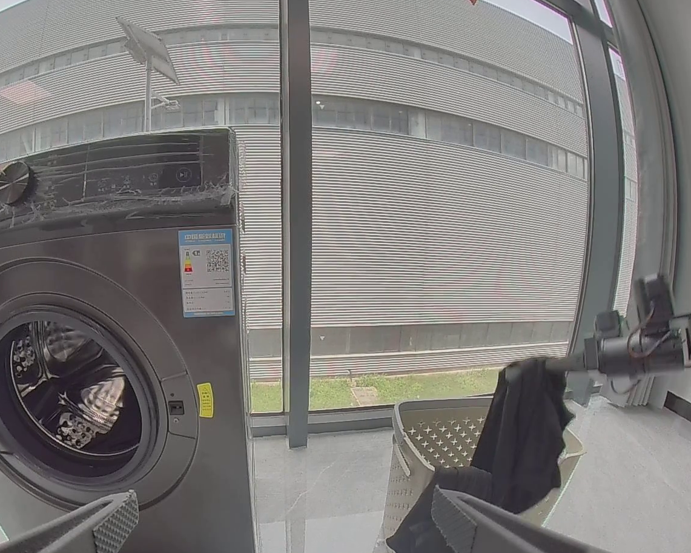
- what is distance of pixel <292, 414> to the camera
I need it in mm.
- Looks like 965 millimeters.
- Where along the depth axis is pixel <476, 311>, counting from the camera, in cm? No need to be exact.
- Roughly 130 centimeters from the viewpoint.
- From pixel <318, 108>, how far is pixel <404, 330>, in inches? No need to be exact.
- Around 33 inches.
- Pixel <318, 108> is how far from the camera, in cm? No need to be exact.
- Looks like 102 centimeters.
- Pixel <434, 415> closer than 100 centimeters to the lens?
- Yes
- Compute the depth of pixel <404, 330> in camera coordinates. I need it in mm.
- Looks like 1212 millimeters.
